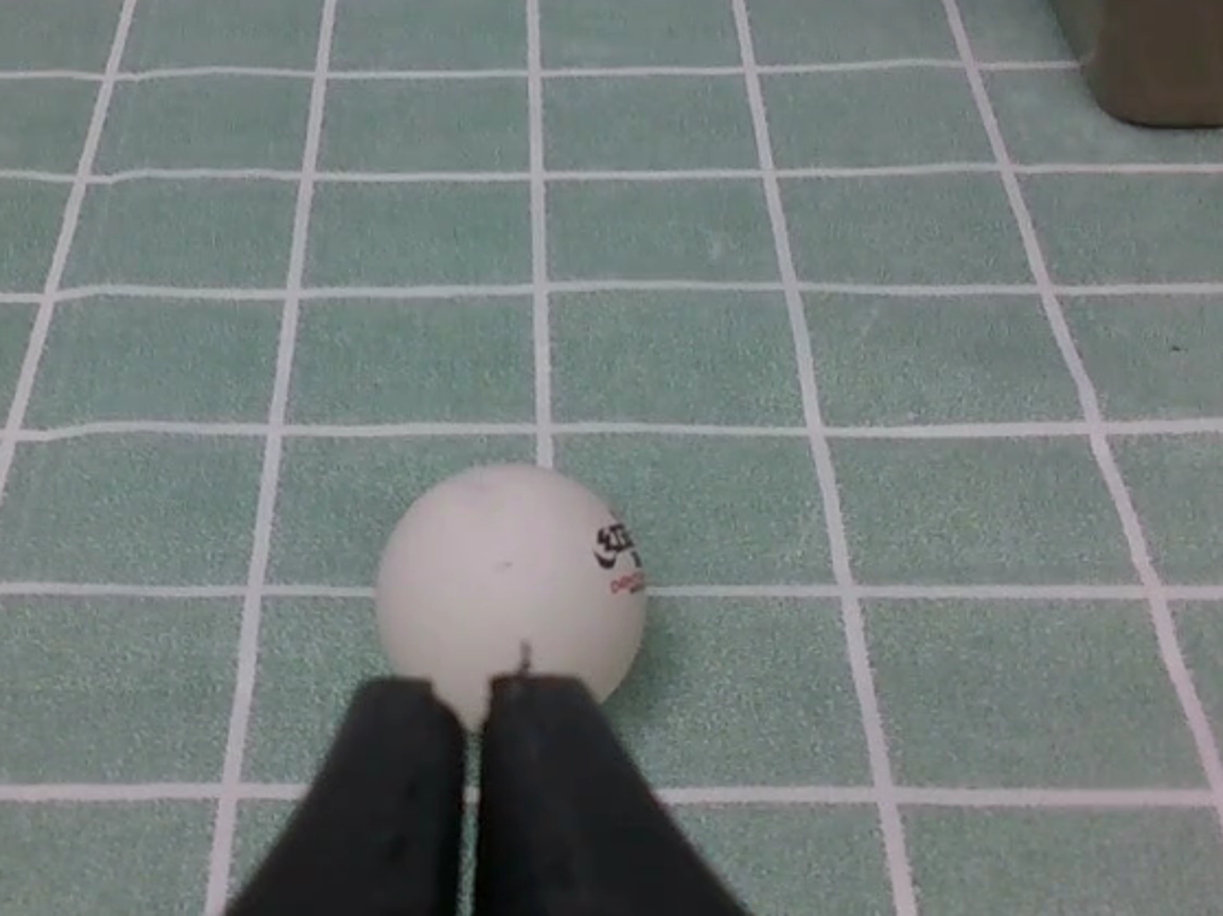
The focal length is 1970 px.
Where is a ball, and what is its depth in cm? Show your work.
Pixel: (511, 559)
Endpoints: (378, 622), (640, 558)
Span in the image = sqrt((640 - 378)^2 + (622 - 558)^2) = 270 px
Physical span ≈ 3.8 cm
Depth = focal length * physical span / span in the image = 1970 * 3.8 / 270 = 27.7 cm
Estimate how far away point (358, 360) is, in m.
0.349
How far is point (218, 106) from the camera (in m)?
0.413
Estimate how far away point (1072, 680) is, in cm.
28.9
